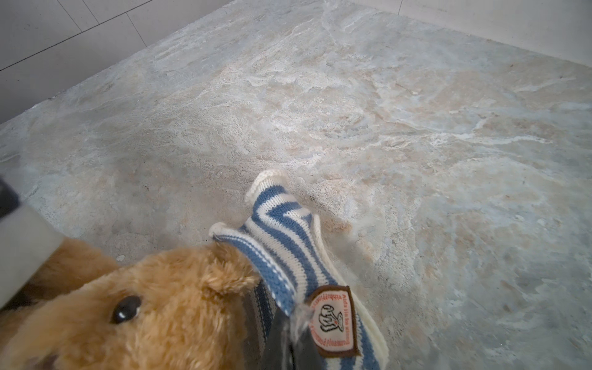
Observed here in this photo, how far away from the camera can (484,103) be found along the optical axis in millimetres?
264

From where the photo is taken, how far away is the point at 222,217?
0.233 m

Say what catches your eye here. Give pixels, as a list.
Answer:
- badge (333, 320)
- striped shirt (281, 244)

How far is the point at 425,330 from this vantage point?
0.163m

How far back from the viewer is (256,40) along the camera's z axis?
0.414 metres

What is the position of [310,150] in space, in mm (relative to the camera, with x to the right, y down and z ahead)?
(32, -56, 263)

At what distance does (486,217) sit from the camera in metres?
0.198

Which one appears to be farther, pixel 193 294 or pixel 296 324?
pixel 193 294

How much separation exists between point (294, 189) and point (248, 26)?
15.89 inches

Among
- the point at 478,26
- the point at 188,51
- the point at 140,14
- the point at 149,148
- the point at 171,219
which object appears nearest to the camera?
the point at 171,219

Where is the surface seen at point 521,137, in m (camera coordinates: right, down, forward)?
(0.266, -0.065, 0.235)

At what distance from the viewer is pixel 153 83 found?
0.385 meters

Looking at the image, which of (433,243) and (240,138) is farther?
(240,138)

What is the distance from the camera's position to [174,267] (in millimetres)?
125

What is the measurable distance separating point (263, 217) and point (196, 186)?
13.6cm

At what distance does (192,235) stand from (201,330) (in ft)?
0.444

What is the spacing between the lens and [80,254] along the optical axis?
0.155m

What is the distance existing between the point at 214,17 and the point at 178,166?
0.421 m
